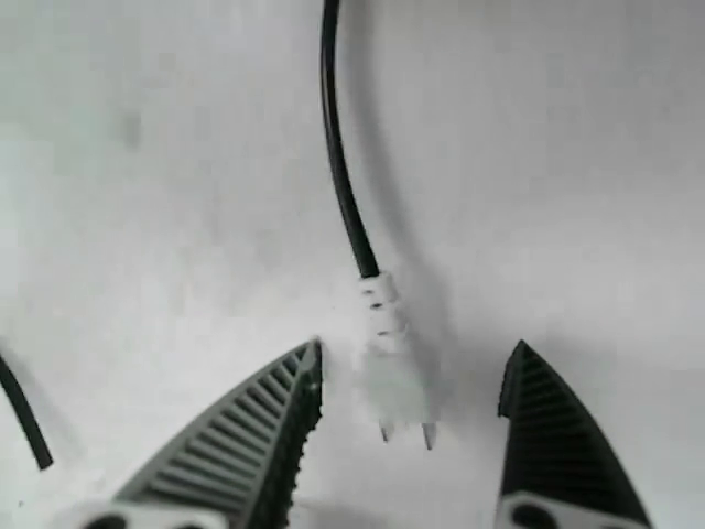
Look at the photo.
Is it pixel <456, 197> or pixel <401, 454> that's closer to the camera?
pixel <456, 197>
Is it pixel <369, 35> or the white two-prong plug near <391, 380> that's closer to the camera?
pixel <369, 35>
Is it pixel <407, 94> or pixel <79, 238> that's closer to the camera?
pixel <407, 94>
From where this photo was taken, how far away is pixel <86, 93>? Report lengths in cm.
about 12.5 cm
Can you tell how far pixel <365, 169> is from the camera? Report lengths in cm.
about 12.3 cm
